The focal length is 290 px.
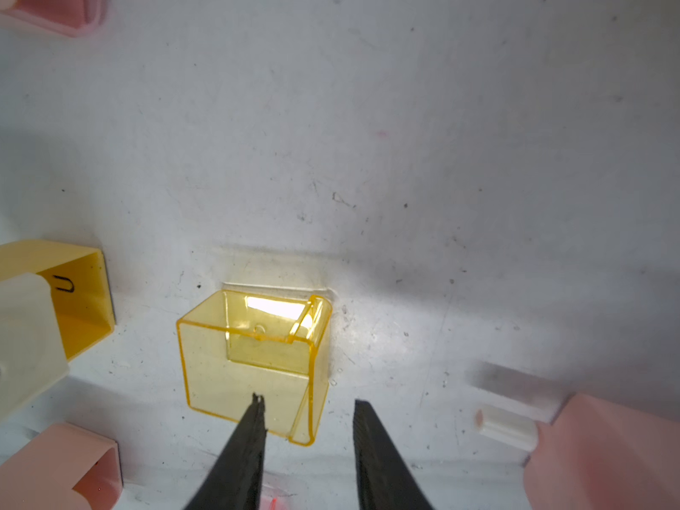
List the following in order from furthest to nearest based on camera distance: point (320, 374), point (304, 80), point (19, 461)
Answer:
point (19, 461)
point (320, 374)
point (304, 80)

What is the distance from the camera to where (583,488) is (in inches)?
4.18

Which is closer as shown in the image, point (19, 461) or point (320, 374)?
point (320, 374)

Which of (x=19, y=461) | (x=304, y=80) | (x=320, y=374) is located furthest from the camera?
(x=19, y=461)

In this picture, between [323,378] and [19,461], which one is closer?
[323,378]

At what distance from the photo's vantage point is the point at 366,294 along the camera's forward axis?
0.127m

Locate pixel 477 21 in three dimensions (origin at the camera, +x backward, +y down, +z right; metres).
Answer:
(-0.095, -0.068, 0.042)

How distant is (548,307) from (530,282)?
0.012m

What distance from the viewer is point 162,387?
161mm

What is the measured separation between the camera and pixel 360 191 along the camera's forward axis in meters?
0.114

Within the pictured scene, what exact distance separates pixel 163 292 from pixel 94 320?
50mm

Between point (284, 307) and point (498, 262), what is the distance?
0.297ft

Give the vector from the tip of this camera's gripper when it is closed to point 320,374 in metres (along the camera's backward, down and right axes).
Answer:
(-0.031, -0.002, 0.000)

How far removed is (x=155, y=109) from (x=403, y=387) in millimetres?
159

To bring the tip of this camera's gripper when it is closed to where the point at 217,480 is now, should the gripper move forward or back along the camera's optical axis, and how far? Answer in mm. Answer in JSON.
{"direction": "back", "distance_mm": 33}

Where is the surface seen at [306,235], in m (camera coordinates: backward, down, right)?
(-0.122, -0.008, -0.015)

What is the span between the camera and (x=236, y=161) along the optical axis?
115mm

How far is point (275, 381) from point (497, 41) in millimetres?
156

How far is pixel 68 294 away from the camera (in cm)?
14.4

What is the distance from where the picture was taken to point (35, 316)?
0.102m

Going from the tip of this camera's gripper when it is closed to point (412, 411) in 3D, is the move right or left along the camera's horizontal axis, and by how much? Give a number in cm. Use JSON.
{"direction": "right", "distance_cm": 4.4}

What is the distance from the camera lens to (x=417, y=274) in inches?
4.78

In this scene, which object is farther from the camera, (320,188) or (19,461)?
(19,461)

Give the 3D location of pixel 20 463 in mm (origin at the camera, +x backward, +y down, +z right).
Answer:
(-155, 120, -196)

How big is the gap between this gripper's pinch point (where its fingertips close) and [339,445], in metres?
0.075

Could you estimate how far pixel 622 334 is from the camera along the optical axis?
118 millimetres
